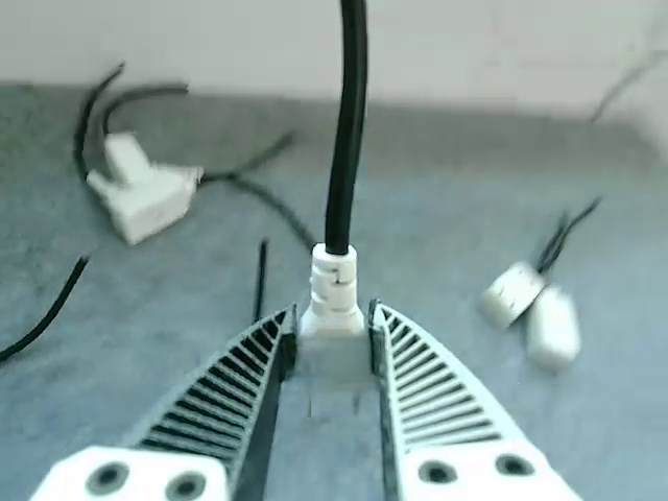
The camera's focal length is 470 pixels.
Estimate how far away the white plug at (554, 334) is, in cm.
37.5
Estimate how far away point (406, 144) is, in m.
0.465
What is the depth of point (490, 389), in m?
0.326
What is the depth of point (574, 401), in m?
0.339
